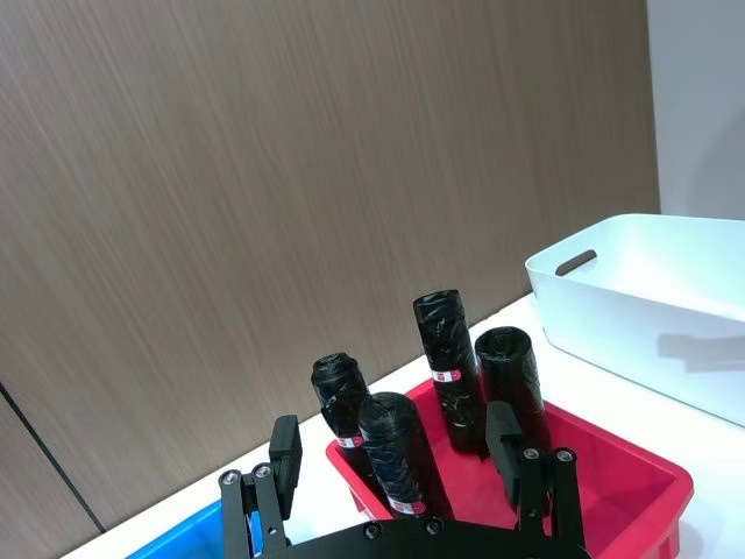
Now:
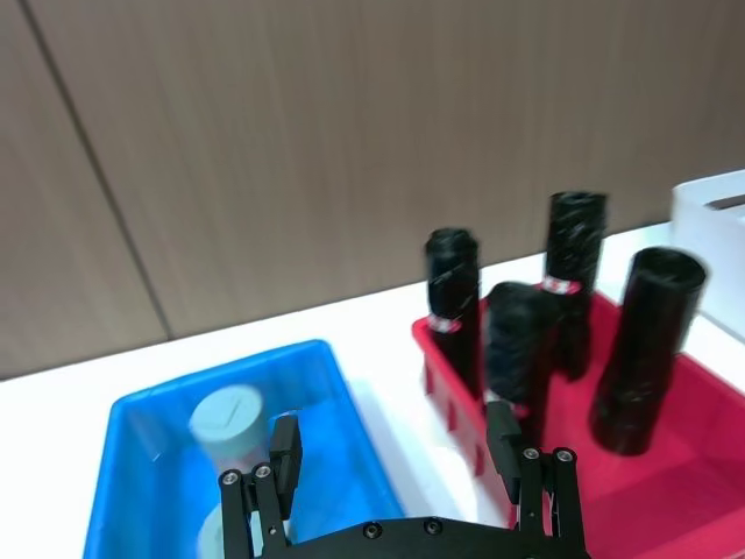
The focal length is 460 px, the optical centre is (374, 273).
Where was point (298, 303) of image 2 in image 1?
[229, 454]
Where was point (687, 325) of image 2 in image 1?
[536, 386]
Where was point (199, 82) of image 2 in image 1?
[89, 279]
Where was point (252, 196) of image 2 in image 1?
[160, 365]
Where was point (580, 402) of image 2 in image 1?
[497, 477]
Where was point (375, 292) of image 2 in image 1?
[303, 422]
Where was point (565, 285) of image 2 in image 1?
[448, 375]
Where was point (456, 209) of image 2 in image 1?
[356, 325]
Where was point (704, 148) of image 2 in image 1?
[550, 219]
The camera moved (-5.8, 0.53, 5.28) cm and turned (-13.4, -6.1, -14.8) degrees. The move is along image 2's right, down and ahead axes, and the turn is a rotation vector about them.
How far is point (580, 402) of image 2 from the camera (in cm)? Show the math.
In image 1: (497, 477)
Lens distortion: small
Corrected for the turn = (497, 477) rotated by (13.4, 6.1, 14.8) degrees = (498, 392)
Parallax in x = 498 - 580 = -82 px
Pixels from centre = 498 - 374 = 124 px
Depth = (focal length * move right - pixels from centre * move ahead) / parallax = (460 * (-5.8) - 124 * 5.28) / (-82) = (-2668 - 654.72) / (-82) = -3322.72 / (-82) = 40.5 cm
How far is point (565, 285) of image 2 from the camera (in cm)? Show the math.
In image 1: (448, 375)
Lens distortion: small
Corrected for the turn = (448, 375) rotated by (13.4, 6.1, 14.8) degrees = (481, 289)
Parallax in x = 481 - 565 = -84 px
Pixels from centre = 481 - 374 = 107 px
Depth = (focal length * move right - pixels from centre * move ahead) / parallax = (460 * (-5.8) - 107 * 5.28) / (-84) = (-2668 - 564.96) / (-84) = -3232.96 / (-84) = 38.5 cm
